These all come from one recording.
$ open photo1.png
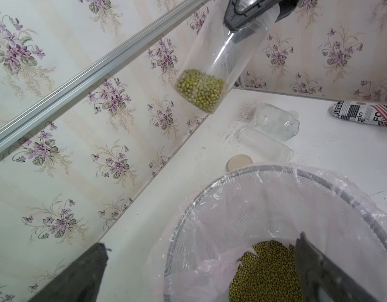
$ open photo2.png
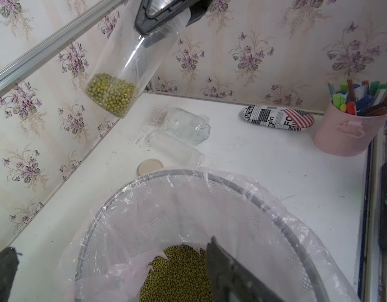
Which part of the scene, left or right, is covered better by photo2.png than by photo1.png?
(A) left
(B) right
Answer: B
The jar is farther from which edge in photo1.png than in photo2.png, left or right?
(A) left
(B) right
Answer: A
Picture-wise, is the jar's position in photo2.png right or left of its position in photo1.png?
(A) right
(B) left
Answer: B
